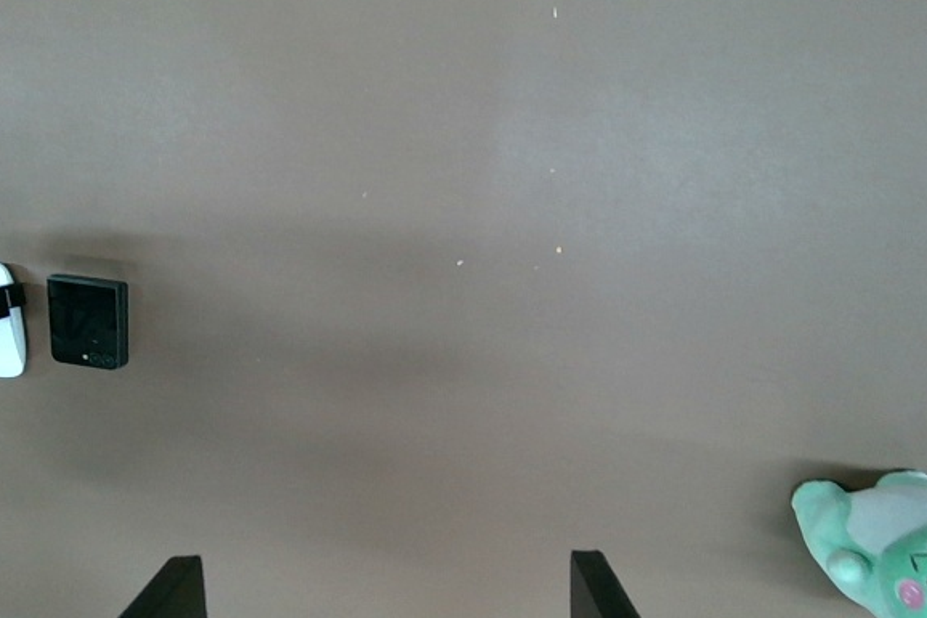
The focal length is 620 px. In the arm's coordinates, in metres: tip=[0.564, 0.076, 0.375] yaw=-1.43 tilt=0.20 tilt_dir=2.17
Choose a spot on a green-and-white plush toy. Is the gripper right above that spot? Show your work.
Green-and-white plush toy: at (881, 567)
Where the gripper would land: (491, 318)
Offset right in the image: about 0.262 m
Offset up in the image: about -0.138 m
Image right, in the arm's axes = (cos(yaw), sin(yaw)) = (cos(-1.43), sin(-1.43)) = (0.140, -0.990)
Image up, in the arm's axes = (-sin(yaw), cos(yaw)) = (0.990, 0.140)
Move = offset right * image right + offset up * image up = 0.262 * (0.140, -0.990) + (-0.138) * (0.990, 0.140) = (-0.100, -0.279) m
Goal = tip + move = (0.564, 0.076) + (-0.100, -0.279) = (0.464, -0.203) m
Distance to move = sqrt((-0.100)^2 + (-0.279)^2) = 0.296 m
Lined up (within 0.02 m)? 0.296 >= 0.02, so no
